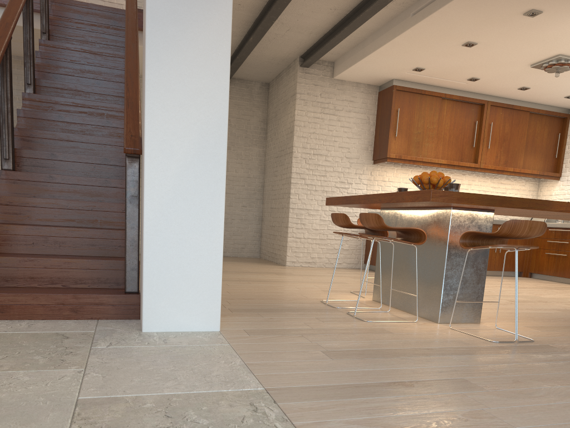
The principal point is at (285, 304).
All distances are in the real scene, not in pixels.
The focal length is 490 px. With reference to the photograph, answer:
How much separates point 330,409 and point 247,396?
0.32 metres

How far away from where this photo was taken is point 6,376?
191 centimetres

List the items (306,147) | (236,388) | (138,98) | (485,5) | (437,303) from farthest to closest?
(306,147) → (485,5) → (437,303) → (138,98) → (236,388)

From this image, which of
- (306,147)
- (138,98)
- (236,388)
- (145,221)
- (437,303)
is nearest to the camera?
(236,388)

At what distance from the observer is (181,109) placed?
8.60 ft

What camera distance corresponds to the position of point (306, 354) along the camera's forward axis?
2510 mm

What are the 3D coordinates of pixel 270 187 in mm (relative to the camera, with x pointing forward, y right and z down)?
(8328, -253, -2006)

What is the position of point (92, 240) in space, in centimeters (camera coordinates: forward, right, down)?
(338, -134, -45)

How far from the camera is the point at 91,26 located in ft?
18.9

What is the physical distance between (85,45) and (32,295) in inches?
158

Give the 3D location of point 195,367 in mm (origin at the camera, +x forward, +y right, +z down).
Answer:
(2172, -402, 282)

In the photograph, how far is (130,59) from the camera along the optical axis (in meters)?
3.69

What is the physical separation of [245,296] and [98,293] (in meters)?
1.49

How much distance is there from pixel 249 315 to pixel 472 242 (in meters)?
1.62

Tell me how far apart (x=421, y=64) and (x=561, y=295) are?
11.3 ft

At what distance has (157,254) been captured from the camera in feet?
8.90

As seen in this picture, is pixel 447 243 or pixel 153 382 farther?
pixel 447 243

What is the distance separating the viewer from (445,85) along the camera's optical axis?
7.21 m

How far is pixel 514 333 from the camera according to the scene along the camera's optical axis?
11.0ft

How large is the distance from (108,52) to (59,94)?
3.55ft

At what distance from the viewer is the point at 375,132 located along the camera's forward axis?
753 centimetres

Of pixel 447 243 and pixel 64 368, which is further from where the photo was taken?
pixel 447 243

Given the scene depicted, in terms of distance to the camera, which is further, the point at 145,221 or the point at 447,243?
the point at 447,243
